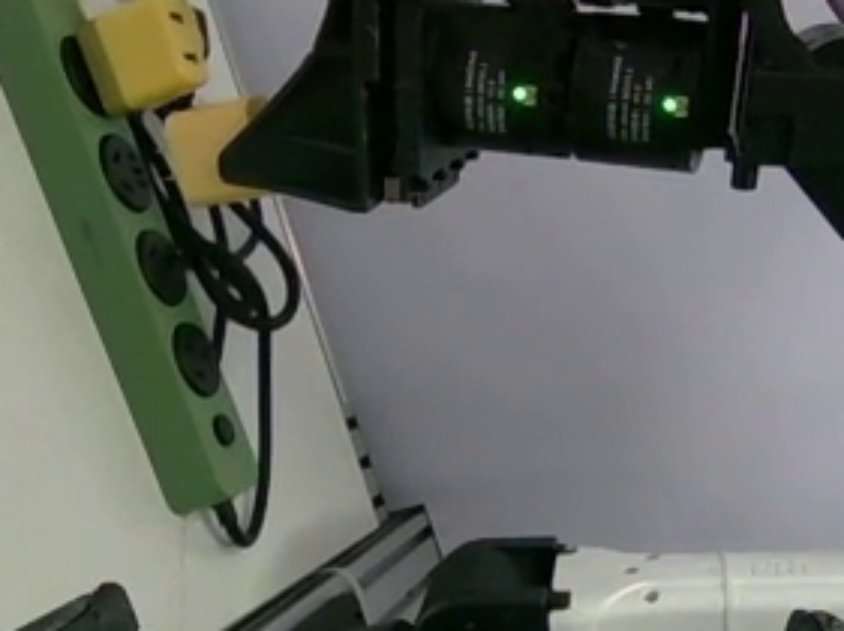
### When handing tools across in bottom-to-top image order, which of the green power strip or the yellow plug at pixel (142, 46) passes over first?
The green power strip

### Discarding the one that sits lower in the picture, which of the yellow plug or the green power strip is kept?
The yellow plug

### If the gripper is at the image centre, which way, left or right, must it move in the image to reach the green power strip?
Left

